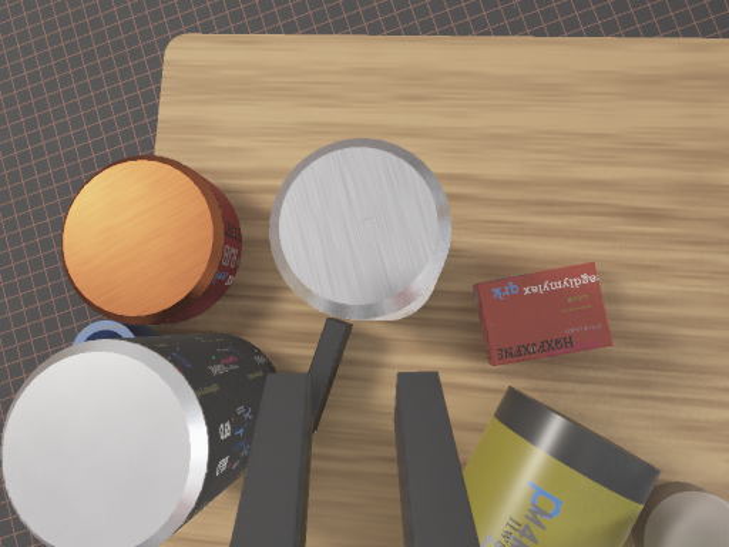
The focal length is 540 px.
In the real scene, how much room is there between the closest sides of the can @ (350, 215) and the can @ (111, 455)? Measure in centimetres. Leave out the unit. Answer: 5
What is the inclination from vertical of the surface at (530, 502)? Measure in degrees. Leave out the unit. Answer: 67
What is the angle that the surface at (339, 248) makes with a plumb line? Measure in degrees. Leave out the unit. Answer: 90
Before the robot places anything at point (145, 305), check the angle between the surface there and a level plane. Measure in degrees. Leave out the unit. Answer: 0
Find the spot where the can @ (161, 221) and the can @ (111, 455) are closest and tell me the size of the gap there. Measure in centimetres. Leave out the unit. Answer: 1
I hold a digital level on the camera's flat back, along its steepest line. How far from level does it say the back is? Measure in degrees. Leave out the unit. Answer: 8
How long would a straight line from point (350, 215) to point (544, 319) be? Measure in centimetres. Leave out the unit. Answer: 14
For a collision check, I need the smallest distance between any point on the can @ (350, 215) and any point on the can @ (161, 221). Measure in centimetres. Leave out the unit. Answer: 5
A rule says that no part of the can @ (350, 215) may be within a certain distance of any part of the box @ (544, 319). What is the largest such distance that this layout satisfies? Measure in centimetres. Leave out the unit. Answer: 2
